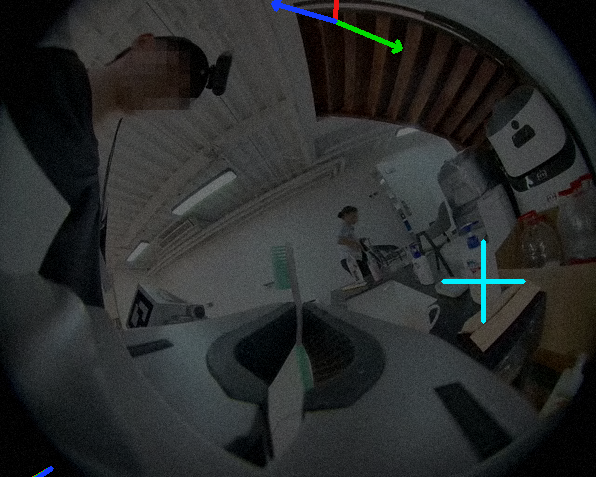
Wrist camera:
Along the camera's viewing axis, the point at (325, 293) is 8.2ft out.
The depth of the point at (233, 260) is 9.7ft.
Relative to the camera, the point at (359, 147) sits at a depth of 7.6ft.
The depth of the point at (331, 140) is 7.2ft.
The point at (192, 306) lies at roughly 0.5ft from the camera.
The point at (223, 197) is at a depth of 8.2ft.
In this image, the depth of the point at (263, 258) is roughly 9.3ft.
